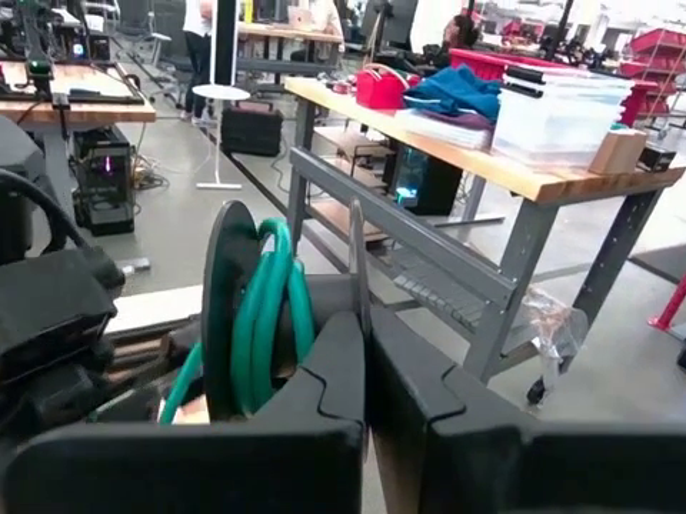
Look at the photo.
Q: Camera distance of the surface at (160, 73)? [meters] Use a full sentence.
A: The camera sees the surface at (160, 73) at a depth of 5.25 m.
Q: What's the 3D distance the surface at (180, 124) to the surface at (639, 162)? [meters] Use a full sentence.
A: The distance separating the surface at (180, 124) and the surface at (639, 162) is roughly 4.50 m.
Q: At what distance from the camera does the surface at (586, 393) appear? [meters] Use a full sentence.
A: As far as I can tell, the surface at (586, 393) is 2.03 m from the camera.
